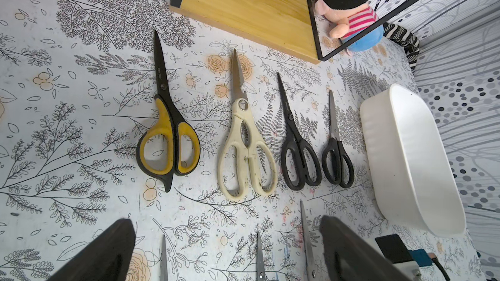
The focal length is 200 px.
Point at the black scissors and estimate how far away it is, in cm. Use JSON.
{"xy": [294, 143], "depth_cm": 29.6}
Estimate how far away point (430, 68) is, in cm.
65.5
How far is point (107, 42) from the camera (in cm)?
22.4
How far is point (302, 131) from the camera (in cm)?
32.7
